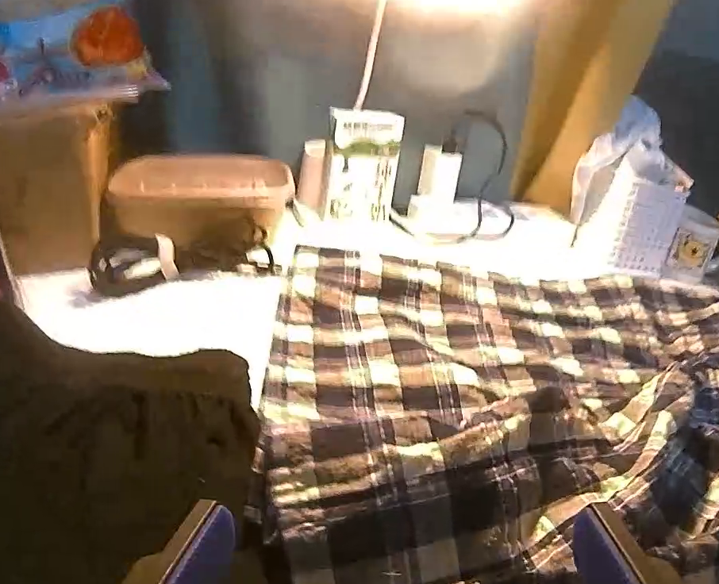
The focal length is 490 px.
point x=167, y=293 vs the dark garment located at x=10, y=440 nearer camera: The dark garment located at x=10, y=440
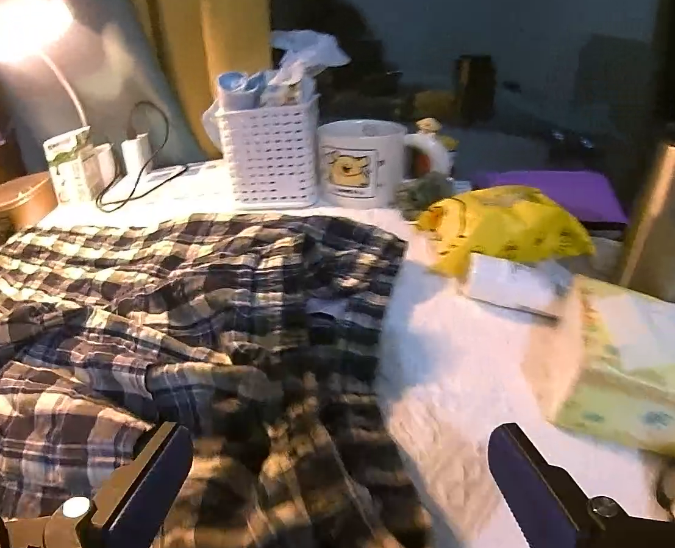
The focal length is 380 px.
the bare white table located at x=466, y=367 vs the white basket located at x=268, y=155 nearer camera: The bare white table
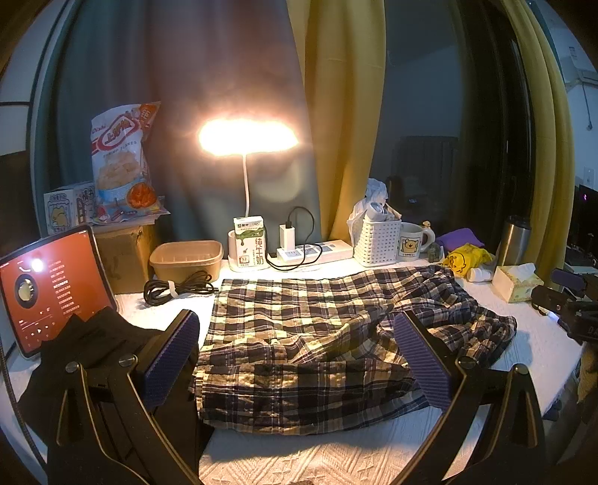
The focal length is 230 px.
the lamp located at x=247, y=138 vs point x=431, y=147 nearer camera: The lamp located at x=247, y=138
